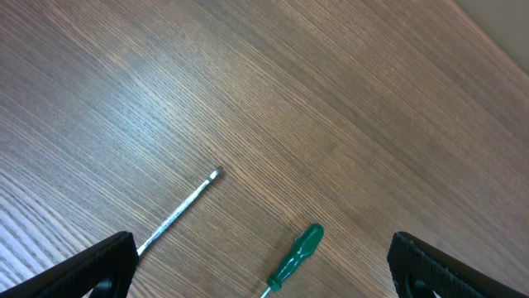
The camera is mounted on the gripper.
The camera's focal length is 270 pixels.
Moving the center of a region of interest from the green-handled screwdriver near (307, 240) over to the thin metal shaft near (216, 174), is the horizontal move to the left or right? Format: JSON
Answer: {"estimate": "left"}
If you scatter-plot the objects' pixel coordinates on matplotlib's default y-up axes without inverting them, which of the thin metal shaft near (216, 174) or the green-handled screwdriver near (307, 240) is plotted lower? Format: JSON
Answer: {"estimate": "the thin metal shaft"}
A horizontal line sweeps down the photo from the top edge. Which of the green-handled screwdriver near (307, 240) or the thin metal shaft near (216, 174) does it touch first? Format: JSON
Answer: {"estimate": "the thin metal shaft"}
